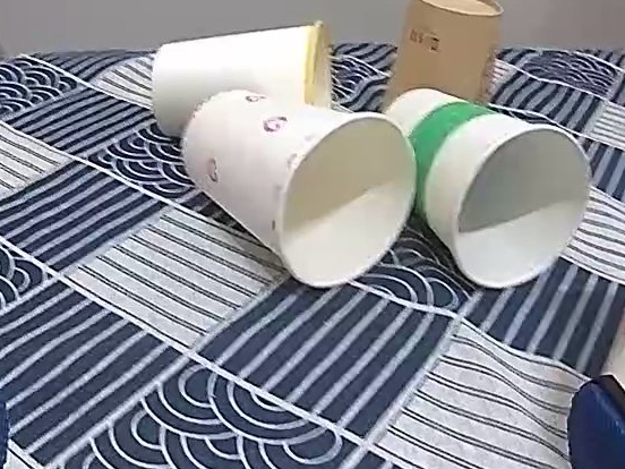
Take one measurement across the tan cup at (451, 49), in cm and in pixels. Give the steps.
Actual size ≈ 5.2 cm
Opposite edges: (399, 40), (494, 57)
Size in pixels = √((494 − 399)² + (57 − 40)²) = 97 px
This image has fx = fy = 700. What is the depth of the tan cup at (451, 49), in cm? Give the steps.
Depth = focal length × actual size ÷ size in pixels = 700 × 5.2 ÷ 97 = 37.5 cm
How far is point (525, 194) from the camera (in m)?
0.313
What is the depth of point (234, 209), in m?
0.290
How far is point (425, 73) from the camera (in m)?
0.364
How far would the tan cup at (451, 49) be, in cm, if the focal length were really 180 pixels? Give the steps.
Depth = focal length × actual size ÷ size in pixels = 180 × 5.2 ÷ 97 = 9.6 cm
